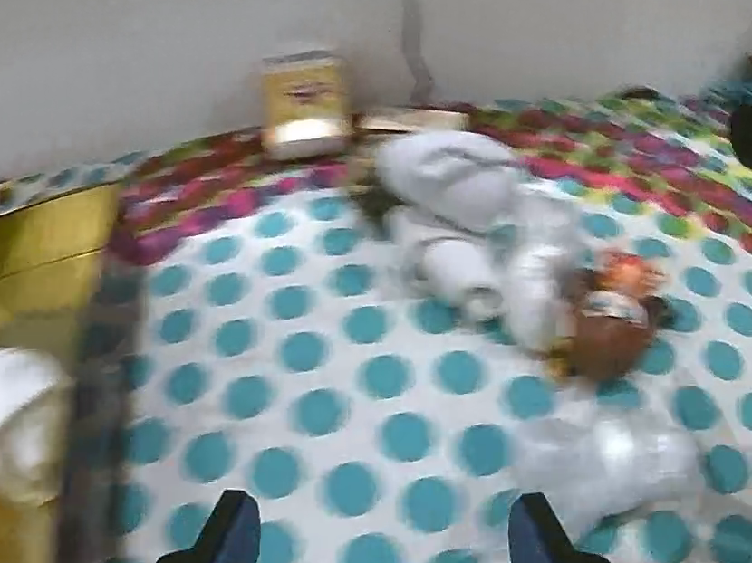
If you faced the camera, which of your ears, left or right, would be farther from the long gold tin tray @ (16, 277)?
left
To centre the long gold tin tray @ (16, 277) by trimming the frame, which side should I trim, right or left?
right
